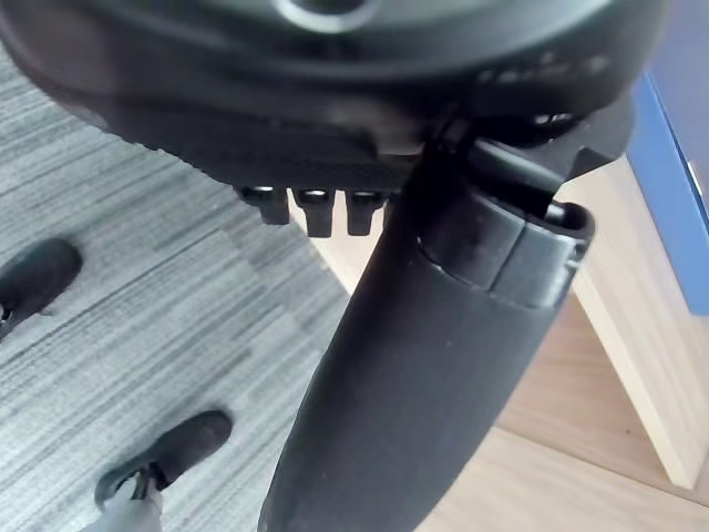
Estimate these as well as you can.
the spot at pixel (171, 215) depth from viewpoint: 21.2 in
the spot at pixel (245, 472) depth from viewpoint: 22.4 in
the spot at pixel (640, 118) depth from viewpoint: 10.9 in
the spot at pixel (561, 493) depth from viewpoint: 16.3 in
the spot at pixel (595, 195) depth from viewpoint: 10.9 in
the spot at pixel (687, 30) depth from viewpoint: 9.8 in
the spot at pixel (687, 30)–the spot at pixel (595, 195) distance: 5.6 in
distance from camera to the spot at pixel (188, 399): 21.1 in
